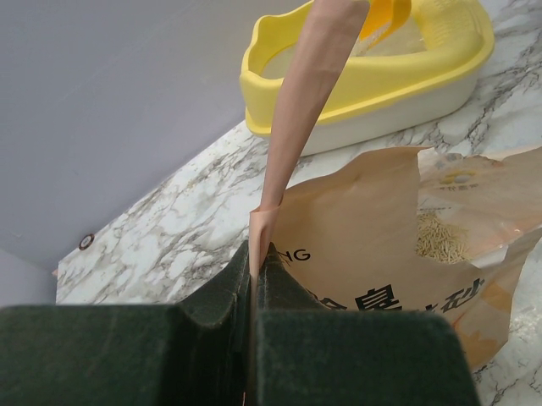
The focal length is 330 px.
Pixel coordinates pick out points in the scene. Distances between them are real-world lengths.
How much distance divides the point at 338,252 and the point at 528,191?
0.395 ft

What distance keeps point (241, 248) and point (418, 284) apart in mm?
86

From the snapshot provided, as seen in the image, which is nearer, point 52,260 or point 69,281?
point 69,281

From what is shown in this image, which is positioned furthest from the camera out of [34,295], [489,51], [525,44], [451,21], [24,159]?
[34,295]

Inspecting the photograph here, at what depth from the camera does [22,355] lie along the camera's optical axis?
31mm

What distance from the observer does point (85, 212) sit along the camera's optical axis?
0.695m

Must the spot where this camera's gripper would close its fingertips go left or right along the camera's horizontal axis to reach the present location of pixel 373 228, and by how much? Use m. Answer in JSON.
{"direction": "right", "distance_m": 0.046}

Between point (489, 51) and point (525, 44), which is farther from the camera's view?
point (525, 44)

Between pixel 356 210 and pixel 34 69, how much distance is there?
620 millimetres

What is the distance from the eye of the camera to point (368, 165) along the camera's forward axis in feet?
0.390

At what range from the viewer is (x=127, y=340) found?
3.2cm

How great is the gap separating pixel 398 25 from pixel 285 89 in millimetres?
510

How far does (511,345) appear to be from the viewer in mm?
284

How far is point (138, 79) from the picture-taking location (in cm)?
60.4

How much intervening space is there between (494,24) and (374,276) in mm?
611

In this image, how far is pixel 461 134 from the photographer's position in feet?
1.447

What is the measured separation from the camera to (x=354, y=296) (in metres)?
0.151

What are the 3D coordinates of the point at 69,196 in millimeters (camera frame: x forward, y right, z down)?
(663, -410, -21)

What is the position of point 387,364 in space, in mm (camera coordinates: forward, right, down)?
(31, 11, 15)

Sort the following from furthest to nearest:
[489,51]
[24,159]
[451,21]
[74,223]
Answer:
[74,223]
[24,159]
[451,21]
[489,51]

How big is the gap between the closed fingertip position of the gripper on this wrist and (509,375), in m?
0.267

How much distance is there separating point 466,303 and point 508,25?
0.558 meters

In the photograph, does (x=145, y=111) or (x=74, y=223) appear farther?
(x=74, y=223)

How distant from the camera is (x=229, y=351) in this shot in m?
0.059

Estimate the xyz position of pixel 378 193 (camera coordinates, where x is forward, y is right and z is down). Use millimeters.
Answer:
(124, 39, -5)

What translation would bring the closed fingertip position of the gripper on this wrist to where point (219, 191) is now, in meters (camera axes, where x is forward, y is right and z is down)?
(0.459, -0.091, -0.047)

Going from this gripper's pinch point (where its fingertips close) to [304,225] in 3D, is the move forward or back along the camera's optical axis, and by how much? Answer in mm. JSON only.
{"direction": "back", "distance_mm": 21}
